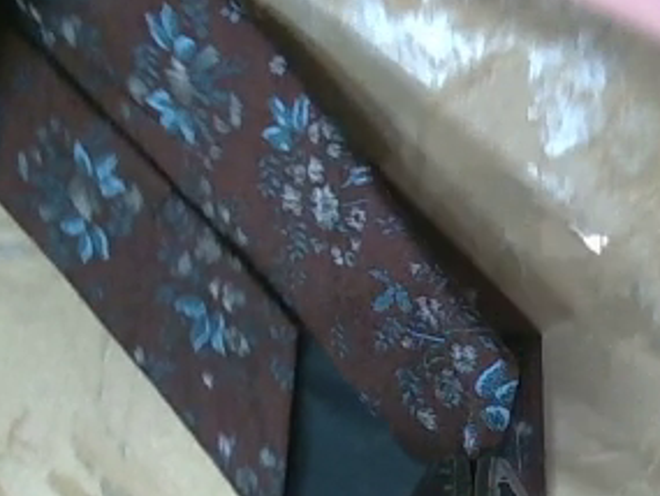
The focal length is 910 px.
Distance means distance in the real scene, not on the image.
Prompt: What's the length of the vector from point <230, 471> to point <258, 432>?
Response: 1.3 centimeters.

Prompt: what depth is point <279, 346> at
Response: 19.0 centimeters.

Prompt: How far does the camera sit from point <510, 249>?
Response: 17.3 centimeters.

